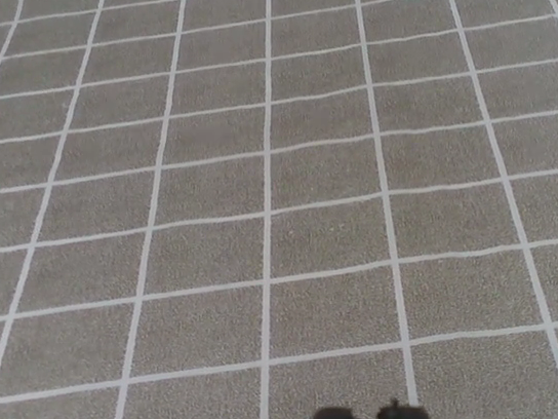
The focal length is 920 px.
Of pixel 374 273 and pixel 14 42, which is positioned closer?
pixel 374 273

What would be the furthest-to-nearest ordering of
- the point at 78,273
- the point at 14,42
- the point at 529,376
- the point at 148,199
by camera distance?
the point at 14,42, the point at 148,199, the point at 78,273, the point at 529,376

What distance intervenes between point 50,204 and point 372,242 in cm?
14.0

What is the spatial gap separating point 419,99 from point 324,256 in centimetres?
10.5

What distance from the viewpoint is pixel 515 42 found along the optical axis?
43.1 cm

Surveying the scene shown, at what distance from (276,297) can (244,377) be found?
0.120 ft

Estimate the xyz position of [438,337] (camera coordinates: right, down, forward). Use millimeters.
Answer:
(53, 43, 304)

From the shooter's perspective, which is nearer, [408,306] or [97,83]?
[408,306]

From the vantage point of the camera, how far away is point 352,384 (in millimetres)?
296

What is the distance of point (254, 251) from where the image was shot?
0.35m

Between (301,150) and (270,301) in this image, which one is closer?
(270,301)

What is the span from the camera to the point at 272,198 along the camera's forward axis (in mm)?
375

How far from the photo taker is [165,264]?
355 millimetres

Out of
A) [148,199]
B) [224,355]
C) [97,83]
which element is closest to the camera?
[224,355]

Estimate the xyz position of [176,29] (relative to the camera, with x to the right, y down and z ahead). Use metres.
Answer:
(-0.053, -0.094, 0.495)

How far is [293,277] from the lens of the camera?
337mm

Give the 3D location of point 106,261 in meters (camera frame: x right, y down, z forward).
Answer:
(-0.066, 0.020, 0.362)

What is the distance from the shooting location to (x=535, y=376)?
28.5cm

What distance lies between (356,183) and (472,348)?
0.10 m

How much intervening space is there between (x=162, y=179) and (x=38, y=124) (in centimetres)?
8.4

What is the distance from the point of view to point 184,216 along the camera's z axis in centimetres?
37.6

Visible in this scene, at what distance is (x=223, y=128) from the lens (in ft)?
1.37

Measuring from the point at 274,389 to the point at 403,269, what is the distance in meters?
0.07
